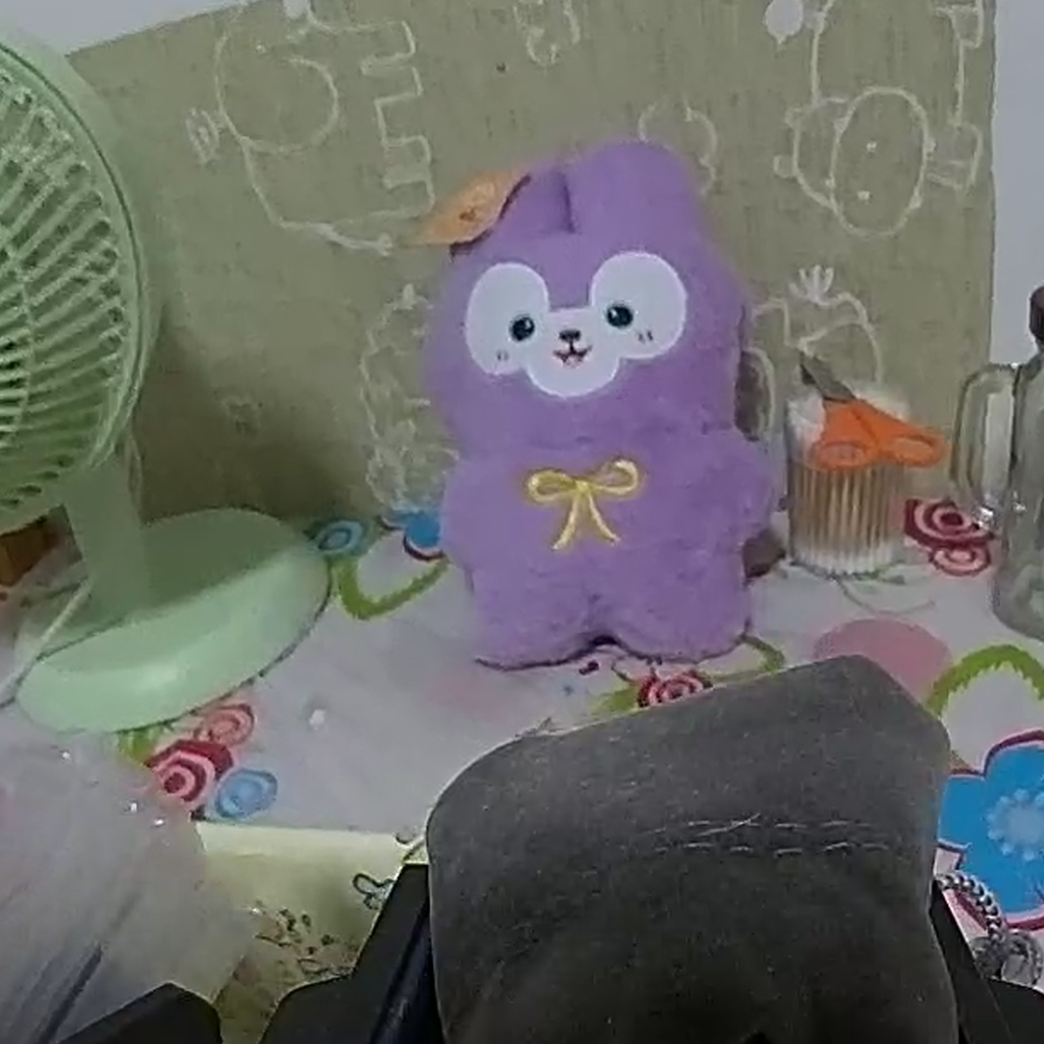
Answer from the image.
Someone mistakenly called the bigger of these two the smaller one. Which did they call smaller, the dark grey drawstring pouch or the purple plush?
the purple plush

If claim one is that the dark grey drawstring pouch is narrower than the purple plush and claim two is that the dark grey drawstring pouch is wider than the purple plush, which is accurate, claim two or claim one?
claim one

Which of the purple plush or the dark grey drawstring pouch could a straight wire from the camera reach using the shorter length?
the dark grey drawstring pouch

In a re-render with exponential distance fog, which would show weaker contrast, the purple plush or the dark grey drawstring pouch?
the purple plush

